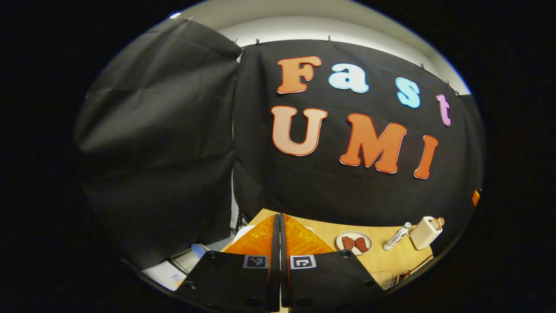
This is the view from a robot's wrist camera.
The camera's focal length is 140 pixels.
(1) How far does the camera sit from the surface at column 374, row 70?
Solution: 0.513 metres.
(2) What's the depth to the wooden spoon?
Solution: Not in the image.
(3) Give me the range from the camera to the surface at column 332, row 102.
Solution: 0.658 metres.
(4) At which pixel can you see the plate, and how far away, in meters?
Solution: column 354, row 242, 0.453 metres
